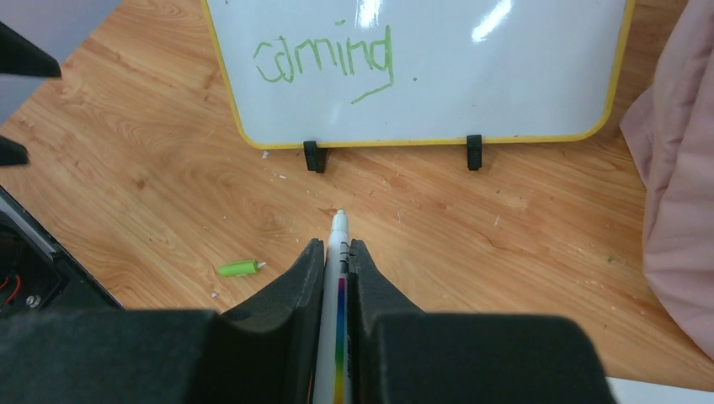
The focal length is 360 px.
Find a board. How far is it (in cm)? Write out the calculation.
Pixel: (363, 71)
Edges: (223, 74), (618, 74)
Apparent size = 618 - 223 = 395 px
True size ~ 34.6 cm
Distance from the camera = focal length * true size / apparent size = 360 * 34.6 / 395 = 31.5 cm
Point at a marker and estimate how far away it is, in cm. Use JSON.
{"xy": [333, 369], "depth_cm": 9.1}
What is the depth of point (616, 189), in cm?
31.0
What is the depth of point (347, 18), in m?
0.306
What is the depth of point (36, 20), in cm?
59.7
